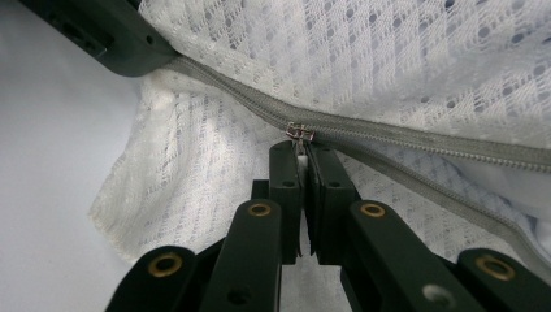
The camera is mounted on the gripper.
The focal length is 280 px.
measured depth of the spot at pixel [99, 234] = 4.2 in
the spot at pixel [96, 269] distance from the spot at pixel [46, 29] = 4.4 in
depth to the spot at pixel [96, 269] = 4.1 in
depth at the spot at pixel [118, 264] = 4.1 in
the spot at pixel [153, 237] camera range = 3.8 in
